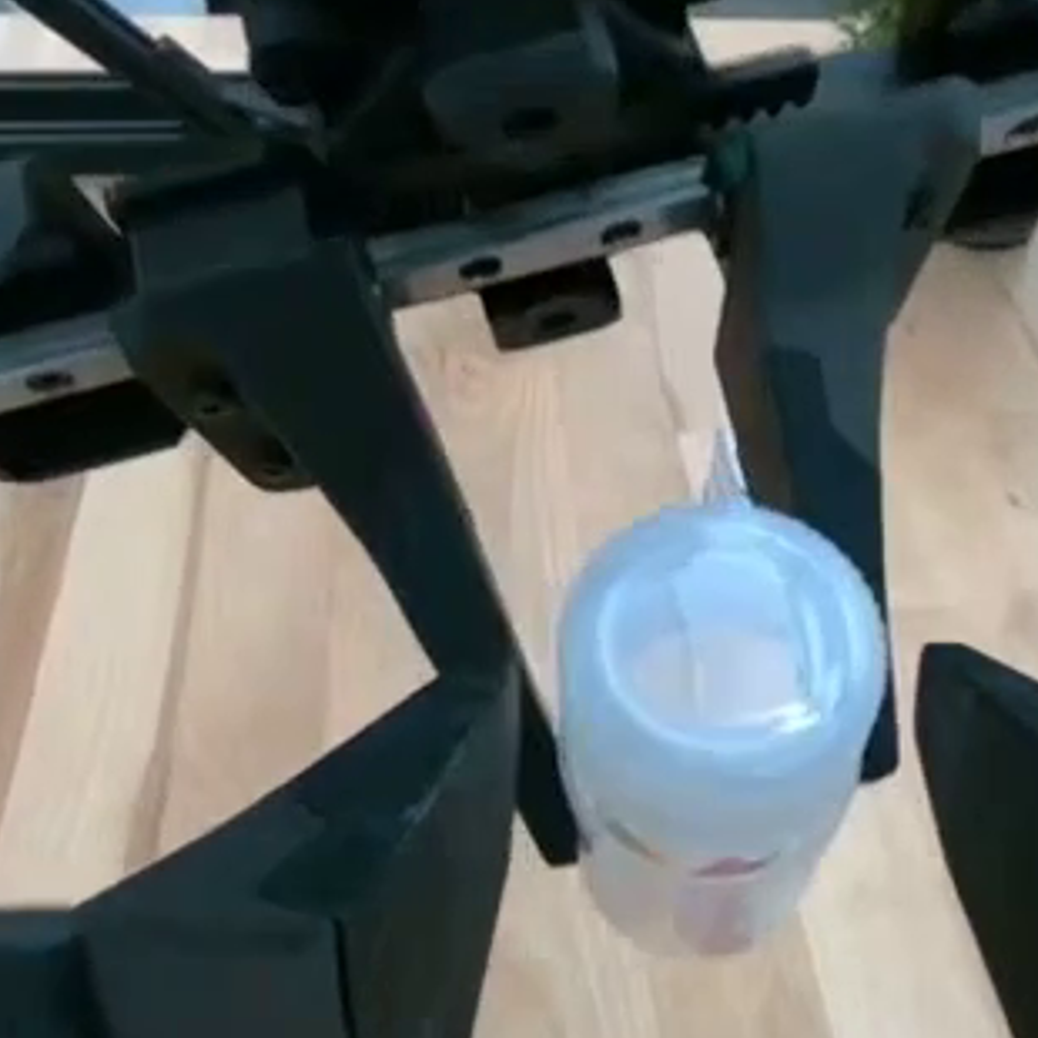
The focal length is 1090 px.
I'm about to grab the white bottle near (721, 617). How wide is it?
Roughly 2.9 cm
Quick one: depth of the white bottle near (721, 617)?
Roughly 10.5 cm
